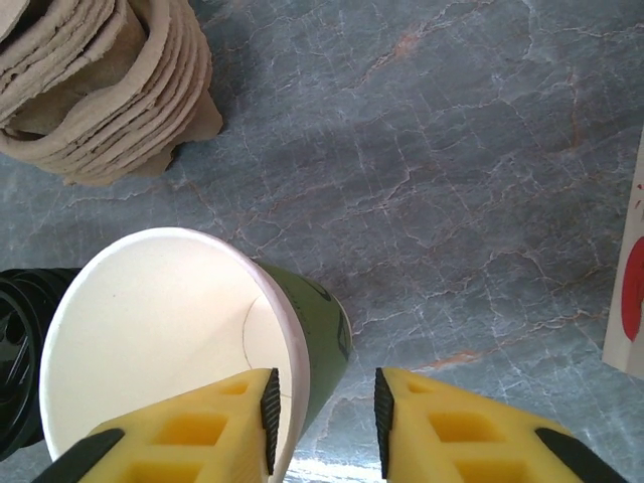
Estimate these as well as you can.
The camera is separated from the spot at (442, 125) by 0.20 m.
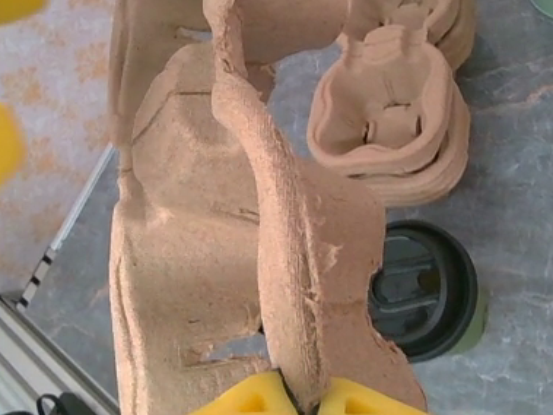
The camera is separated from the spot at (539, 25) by 0.48 m.
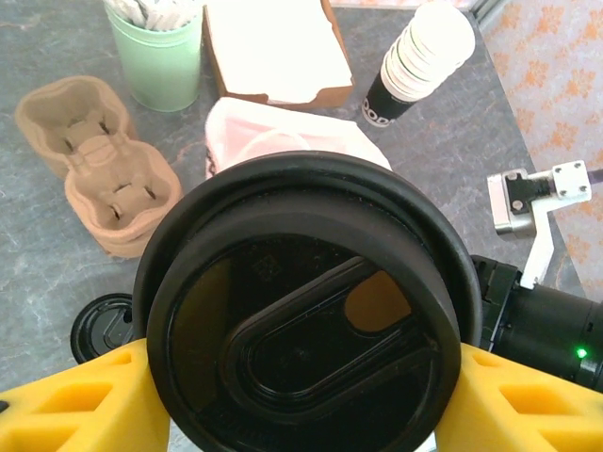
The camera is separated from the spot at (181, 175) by 0.53 m.
